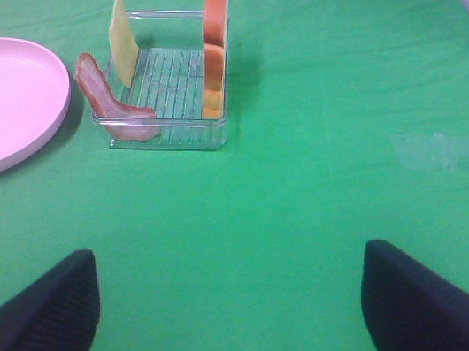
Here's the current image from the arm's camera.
**Question:** Compute the distance along the gripper's forward axis from the finger tips to the bacon strip at (94, 86). Use centimetres. Just the number.
**Answer:** 33.6

**Question:** Is the gripper pointing at the bacon strip at (94, 86) tightly enough, meaning within 5cm?
**Answer:** No

